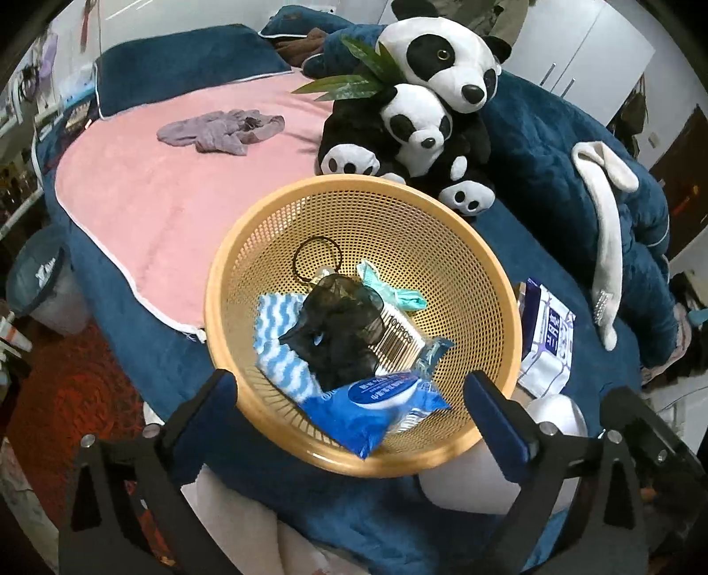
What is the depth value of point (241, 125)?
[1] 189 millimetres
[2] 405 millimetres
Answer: 2
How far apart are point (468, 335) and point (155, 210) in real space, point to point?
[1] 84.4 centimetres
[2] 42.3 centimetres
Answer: 2
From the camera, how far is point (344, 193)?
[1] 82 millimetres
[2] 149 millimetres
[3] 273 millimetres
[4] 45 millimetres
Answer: 3
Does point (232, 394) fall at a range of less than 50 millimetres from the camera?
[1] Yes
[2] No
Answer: 2
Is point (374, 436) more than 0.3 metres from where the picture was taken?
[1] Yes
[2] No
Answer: 2
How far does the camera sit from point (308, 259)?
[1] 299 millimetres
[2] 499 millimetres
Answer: 1
